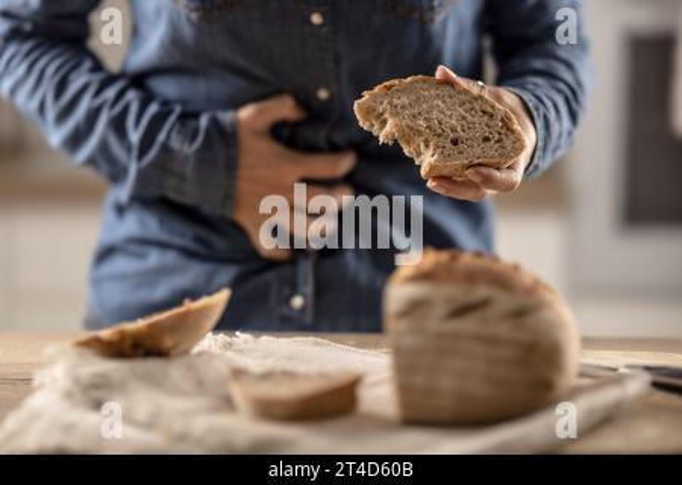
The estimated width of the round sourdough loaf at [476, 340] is 0.15 m.
